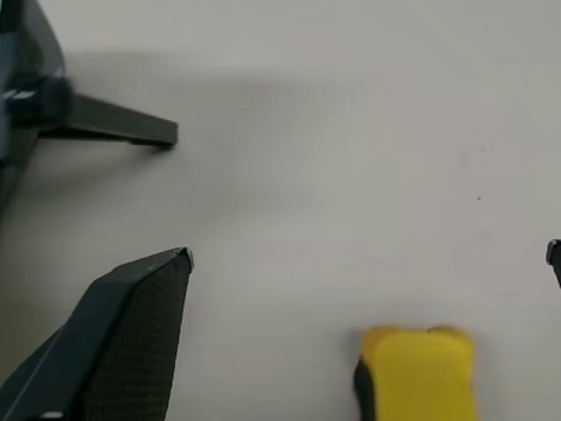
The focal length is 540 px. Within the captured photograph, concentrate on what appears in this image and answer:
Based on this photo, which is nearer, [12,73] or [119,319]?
[119,319]

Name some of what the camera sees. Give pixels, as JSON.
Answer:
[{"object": "tabletop", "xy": [431, 94]}]

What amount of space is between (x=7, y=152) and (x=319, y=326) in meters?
0.110

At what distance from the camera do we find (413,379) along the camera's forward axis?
168mm

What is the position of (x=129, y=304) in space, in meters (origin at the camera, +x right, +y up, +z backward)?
(-0.020, -0.013, -0.074)

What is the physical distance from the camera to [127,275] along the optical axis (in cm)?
8.2

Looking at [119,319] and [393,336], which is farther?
[393,336]

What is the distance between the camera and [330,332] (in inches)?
7.37

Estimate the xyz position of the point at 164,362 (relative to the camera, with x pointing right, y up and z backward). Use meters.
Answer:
(-0.018, -0.024, -0.086)

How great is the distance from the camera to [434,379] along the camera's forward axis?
0.550 feet

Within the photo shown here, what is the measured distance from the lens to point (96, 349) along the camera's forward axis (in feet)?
0.216

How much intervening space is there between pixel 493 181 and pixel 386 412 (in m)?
0.114

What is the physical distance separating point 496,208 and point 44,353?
0.192 m

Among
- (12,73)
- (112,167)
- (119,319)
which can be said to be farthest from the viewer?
(112,167)

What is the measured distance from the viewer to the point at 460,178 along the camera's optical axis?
0.740 feet

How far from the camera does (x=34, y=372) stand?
0.065 meters

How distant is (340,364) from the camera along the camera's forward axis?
0.595 ft

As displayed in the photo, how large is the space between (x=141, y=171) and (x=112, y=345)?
0.547 feet
